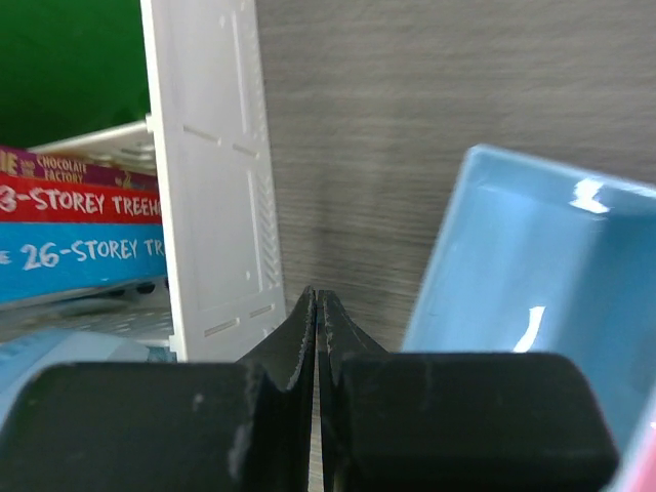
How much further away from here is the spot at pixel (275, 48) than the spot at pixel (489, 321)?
About 0.03 m.
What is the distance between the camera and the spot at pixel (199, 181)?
About 0.16 m.
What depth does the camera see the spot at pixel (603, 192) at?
About 0.18 m.
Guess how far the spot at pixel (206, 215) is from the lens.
About 0.16 m.
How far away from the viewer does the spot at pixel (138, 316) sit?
About 0.21 m.
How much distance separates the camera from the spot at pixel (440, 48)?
About 0.20 m.
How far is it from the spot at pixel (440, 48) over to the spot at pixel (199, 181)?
About 0.13 m.
